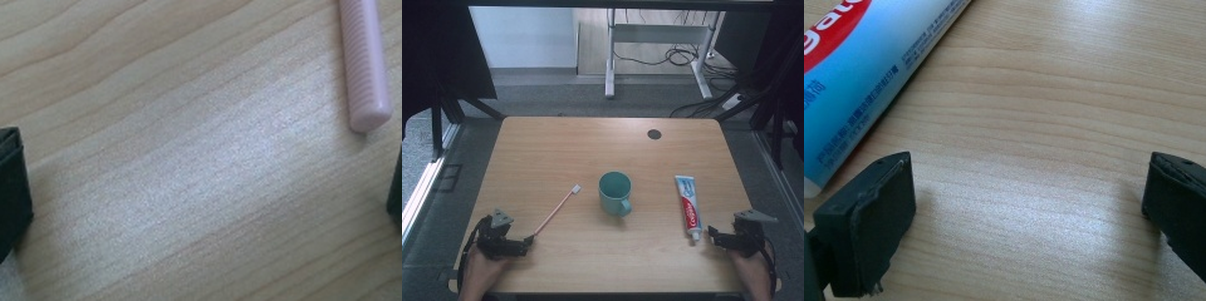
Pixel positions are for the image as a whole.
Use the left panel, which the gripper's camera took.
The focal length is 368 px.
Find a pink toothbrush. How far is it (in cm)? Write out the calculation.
Location: (362, 37)
Endpoints: (341, 39), (381, 35)
Apparent size = √((381 - 341)² + (39 - 35)²) = 40 px
True size ≈ 1.2 cm
Distance = focal length × true size / apparent size = 368 × 1.2 / 40 = 11.0 cm
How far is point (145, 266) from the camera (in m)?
0.092
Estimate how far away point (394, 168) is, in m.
0.104
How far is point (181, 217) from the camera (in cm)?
9.7
